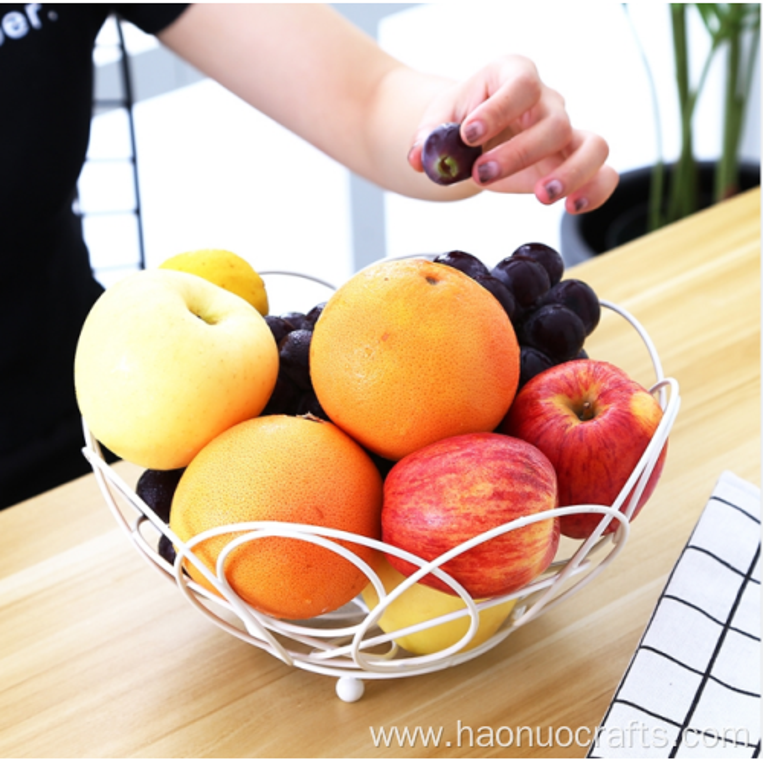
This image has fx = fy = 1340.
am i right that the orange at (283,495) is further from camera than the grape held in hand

Nope.

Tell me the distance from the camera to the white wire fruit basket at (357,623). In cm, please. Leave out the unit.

63.0

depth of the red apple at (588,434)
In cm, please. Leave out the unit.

56.1

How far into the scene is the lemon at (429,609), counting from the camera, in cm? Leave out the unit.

57.3

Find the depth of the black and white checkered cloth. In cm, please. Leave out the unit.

59.0

